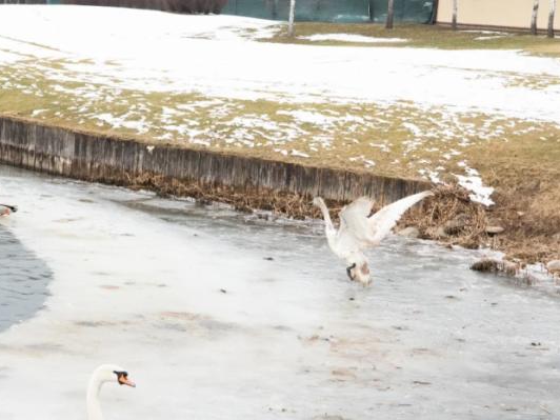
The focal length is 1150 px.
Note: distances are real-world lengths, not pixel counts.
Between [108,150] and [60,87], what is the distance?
9.01 m

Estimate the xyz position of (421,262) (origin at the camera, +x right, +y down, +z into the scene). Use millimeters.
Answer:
(2531, 941, 20606)

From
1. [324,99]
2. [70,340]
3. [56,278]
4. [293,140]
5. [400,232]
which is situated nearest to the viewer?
[70,340]

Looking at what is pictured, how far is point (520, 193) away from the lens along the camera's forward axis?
81.1ft

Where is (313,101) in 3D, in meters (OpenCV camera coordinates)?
(0.96, -3.15, 33.50)

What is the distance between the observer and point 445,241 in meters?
22.6

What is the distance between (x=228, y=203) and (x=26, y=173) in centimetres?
605

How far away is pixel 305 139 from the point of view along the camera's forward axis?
28.6 m

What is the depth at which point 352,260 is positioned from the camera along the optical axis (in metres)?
18.3

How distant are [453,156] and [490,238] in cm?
463

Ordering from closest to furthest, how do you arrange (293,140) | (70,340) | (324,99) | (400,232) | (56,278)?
(70,340), (56,278), (400,232), (293,140), (324,99)

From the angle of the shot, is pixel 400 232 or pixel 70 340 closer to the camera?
pixel 70 340

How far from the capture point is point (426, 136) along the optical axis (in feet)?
94.8

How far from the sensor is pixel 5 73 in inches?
1558

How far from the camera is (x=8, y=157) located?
98.4ft

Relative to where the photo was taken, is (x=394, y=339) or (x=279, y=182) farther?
(x=279, y=182)

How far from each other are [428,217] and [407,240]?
1.30 m

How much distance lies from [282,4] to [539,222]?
47.0 meters

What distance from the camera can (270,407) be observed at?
12.3 m

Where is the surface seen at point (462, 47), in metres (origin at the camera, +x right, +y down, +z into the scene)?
(8.29, -7.36, 52.32)

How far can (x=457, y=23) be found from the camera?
6220cm

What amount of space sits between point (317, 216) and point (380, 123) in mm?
6312

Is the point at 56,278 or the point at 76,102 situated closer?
the point at 56,278
